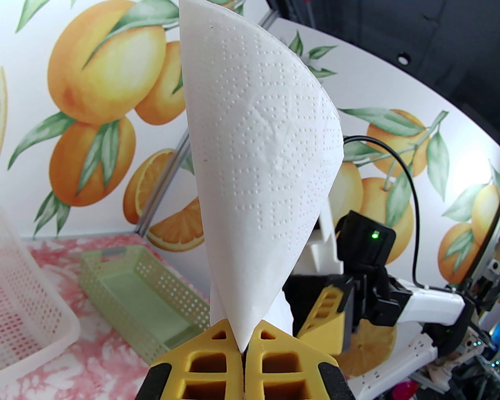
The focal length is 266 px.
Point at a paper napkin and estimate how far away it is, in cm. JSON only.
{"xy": [265, 156], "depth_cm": 6.7}
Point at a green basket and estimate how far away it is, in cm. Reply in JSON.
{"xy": [156, 297], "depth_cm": 60.9}
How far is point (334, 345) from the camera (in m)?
0.160
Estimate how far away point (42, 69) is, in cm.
32.7
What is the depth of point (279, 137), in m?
0.066
